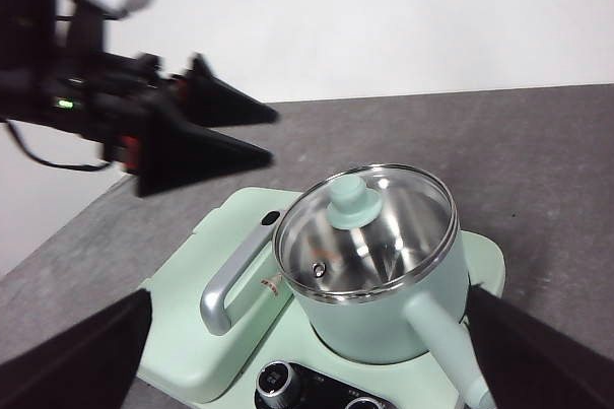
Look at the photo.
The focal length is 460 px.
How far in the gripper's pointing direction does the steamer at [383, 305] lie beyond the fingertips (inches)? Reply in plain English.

Projected onto the approach axis, the distance from the fingertips to the steamer at [383, 305] comes to 7.0 in.

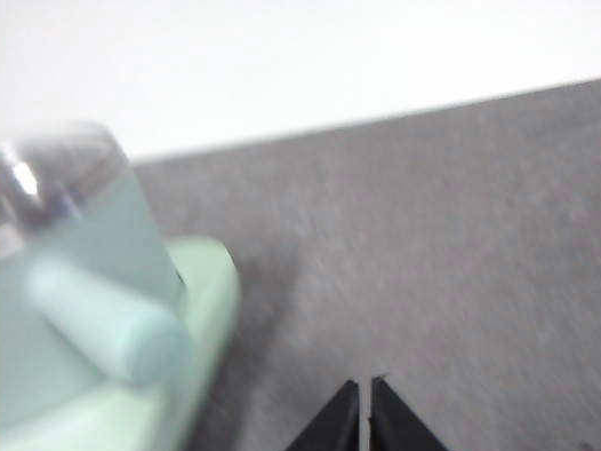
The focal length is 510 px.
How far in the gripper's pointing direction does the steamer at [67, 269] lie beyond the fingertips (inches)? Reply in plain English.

Projected onto the approach axis, the distance from the fingertips to the steamer at [67, 269] comes to 4.4 in.

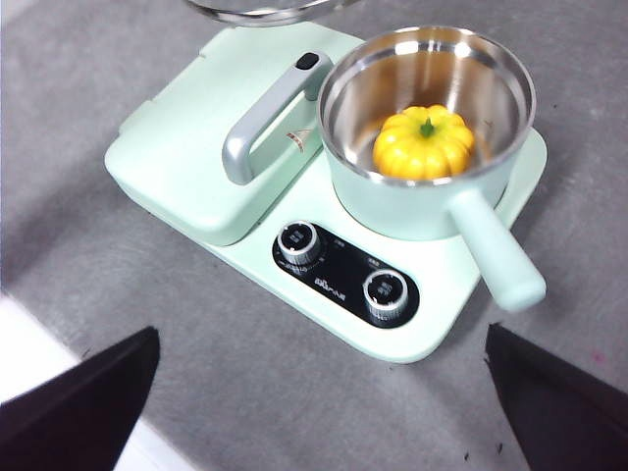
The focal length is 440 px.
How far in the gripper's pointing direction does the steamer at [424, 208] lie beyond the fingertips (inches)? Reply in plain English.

Projected onto the approach axis, the distance from the fingertips to the steamer at [424, 208] comes to 7.9 in.

